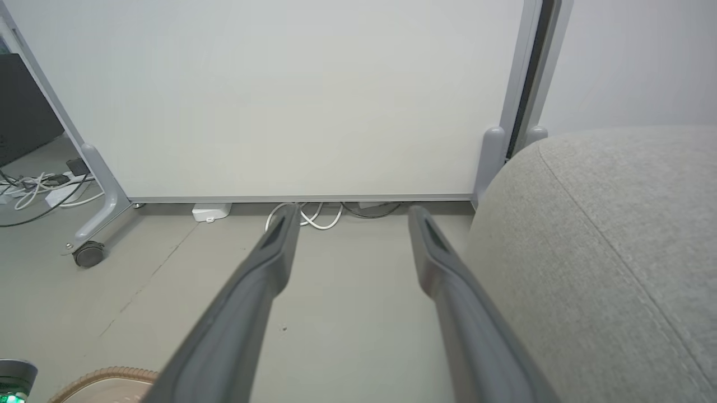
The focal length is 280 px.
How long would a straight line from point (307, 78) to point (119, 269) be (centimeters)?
about 63.4cm
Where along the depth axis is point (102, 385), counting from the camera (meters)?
about 0.298m
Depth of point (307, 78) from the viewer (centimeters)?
about 52.4cm
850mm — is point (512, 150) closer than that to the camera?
yes
